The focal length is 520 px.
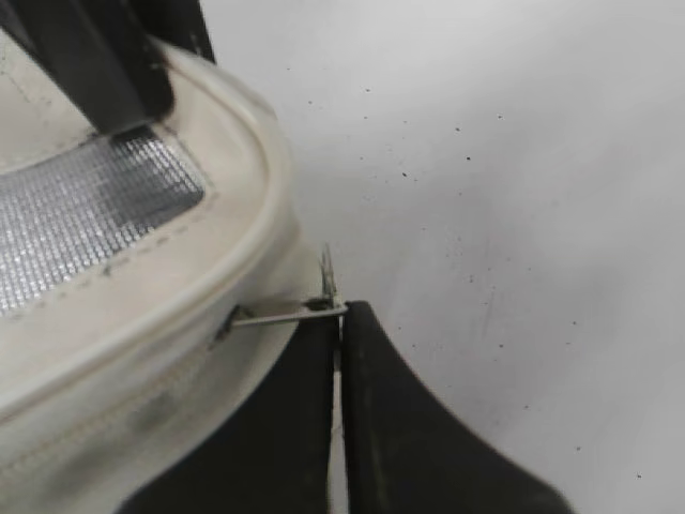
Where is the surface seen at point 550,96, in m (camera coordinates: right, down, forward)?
(0.091, -0.062, 0.234)

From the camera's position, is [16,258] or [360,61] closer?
[16,258]

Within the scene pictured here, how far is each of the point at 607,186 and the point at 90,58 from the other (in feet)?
0.62

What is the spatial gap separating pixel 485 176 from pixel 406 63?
0.07m

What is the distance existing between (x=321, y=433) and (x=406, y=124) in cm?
18.7

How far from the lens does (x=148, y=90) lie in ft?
0.34

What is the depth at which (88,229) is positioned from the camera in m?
0.10

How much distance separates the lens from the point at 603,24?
0.815 feet

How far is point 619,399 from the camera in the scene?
17.4cm

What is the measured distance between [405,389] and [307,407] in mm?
16

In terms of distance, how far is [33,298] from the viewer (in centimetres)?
9.0

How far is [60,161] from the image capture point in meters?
0.11

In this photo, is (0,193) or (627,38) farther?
(627,38)

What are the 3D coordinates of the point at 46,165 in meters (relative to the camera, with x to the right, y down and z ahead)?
(-0.063, -0.015, 0.112)

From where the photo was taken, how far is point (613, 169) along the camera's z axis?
0.700 feet

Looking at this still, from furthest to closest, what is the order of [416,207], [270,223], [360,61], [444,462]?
[360,61] → [416,207] → [270,223] → [444,462]

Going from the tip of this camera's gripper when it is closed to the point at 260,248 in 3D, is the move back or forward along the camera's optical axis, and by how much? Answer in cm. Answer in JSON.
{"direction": "back", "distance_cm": 2.8}

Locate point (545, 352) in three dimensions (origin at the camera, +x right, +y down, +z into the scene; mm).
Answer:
(70, 40, 184)

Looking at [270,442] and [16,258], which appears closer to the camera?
[270,442]

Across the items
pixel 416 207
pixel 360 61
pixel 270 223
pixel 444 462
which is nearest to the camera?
pixel 444 462

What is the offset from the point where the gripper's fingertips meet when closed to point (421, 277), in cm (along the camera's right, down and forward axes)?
(3.1, -1.0, 8.2)

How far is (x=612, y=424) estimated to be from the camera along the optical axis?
0.17 meters

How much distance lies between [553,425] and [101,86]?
0.16m

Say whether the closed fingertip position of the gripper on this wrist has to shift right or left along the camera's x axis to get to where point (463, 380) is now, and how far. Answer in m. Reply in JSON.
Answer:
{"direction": "right", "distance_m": 0.043}

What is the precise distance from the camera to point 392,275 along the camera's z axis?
0.21 m

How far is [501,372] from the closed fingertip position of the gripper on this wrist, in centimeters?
8.6

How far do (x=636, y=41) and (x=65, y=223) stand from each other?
249 millimetres
